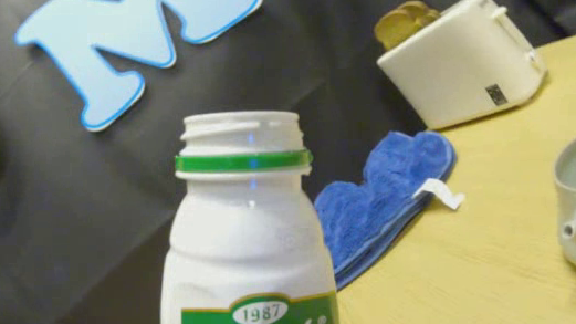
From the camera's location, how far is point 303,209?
0.328ft

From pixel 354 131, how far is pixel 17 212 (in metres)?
0.584

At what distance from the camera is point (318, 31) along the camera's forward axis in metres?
0.589

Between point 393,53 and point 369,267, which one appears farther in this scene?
point 393,53

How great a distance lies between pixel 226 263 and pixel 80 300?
0.528 metres

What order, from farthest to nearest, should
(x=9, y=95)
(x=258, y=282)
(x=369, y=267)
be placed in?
1. (x=9, y=95)
2. (x=369, y=267)
3. (x=258, y=282)

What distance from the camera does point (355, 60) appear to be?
595 mm

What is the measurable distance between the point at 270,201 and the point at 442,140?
40.0 cm

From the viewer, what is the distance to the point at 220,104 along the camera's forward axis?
0.536 meters

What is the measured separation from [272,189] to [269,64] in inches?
19.86

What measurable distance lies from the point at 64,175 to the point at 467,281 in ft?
1.809

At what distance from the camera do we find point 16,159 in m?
0.460

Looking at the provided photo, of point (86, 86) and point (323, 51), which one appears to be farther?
point (323, 51)

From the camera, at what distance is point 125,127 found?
0.503 m

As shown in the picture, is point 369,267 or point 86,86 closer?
point 369,267

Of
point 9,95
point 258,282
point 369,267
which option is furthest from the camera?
point 9,95

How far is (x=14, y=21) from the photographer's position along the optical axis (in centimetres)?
48.6

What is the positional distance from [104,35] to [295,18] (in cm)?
33.4

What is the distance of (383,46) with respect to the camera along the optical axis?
2.001ft

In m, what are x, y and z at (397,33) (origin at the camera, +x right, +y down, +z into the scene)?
(0.174, -0.227, 0.501)

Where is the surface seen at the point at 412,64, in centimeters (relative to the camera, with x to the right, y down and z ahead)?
(19.3, -17.0, 49.9)

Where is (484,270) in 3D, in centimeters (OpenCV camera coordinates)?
(15.2, 8.8, 22.7)

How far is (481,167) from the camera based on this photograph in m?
0.368
